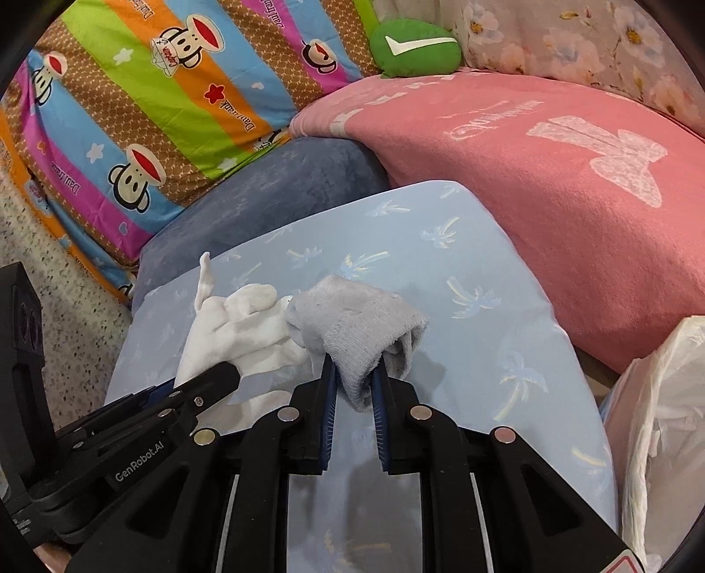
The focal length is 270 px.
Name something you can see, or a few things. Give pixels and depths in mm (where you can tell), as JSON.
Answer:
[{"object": "pink blanket", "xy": [550, 198], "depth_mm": 237}, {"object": "grey sock", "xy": [357, 334], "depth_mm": 109}, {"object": "white plastic bag", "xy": [661, 418]}, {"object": "blue pillow", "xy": [440, 273], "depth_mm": 243}]

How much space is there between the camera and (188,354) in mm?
138

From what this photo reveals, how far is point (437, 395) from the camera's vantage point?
0.580 feet

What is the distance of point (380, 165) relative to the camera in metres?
0.621

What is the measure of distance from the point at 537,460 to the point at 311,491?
0.541ft

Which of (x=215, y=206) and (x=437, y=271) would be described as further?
(x=215, y=206)

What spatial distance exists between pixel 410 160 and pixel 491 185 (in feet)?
0.622

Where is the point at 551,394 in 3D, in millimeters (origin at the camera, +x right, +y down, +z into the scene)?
(136, 68, 144)

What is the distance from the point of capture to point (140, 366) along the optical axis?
0.330m

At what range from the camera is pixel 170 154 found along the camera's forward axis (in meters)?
0.616

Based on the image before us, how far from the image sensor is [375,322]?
0.370 ft

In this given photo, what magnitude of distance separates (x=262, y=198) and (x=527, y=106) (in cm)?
59.9

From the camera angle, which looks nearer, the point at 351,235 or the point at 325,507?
the point at 325,507

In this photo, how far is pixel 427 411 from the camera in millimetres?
78

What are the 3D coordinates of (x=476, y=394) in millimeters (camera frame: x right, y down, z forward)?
(84, 68, 167)

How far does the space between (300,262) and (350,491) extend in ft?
0.828

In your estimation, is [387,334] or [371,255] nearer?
[387,334]

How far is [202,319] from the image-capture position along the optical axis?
0.485 feet
